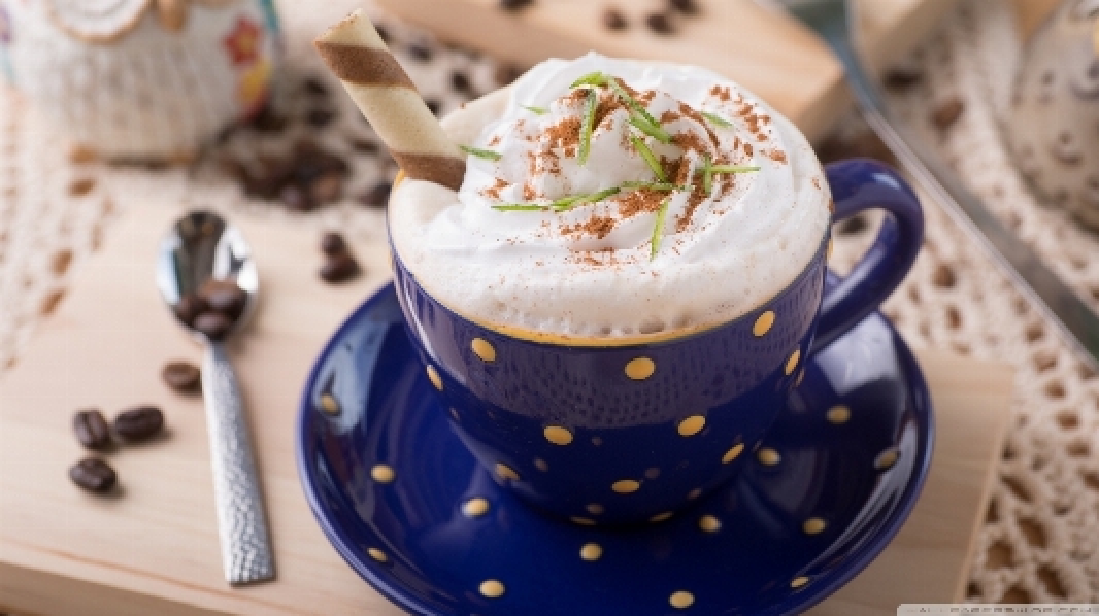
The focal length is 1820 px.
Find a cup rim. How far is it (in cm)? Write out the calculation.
Position in the image: (596, 338)
Edges: (394, 268), (827, 256)
Apparent size = sqrt((827 - 394)^2 + (268 - 256)^2) = 433 px
Physical size: about 9.0 cm
Depth = focal length * physical size / apparent size = 1820 * 9.0 / 433 = 37.8 cm
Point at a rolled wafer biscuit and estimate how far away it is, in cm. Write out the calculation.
Position in the image: (390, 101)
Edges: (335, 25), (454, 188)
Apparent size = sqrt((454 - 335)^2 + (188 - 25)^2) = 202 px
Physical size: about 4.5 cm
Depth = focal length * physical size / apparent size = 1820 * 4.5 / 202 = 40.5 cm
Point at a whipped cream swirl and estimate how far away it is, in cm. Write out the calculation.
Position in the image: (617, 202)
Edges: (390, 223), (823, 186)
Apparent size = sqrt((823 - 390)^2 + (223 - 186)^2) = 435 px
Physical size: about 9.4 cm
Depth = focal length * physical size / apparent size = 1820 * 9.4 / 435 = 39.3 cm
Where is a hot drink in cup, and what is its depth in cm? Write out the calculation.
Position in the image: (629, 279)
Edges: (415, 345), (906, 188)
Apparent size = sqrt((906 - 415)^2 + (345 - 188)^2) = 515 px
Physical size: about 11.2 cm
Depth = focal length * physical size / apparent size = 1820 * 11.2 / 515 = 39.6 cm
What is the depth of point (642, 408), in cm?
39.0
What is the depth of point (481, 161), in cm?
40.9
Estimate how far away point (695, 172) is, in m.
0.40
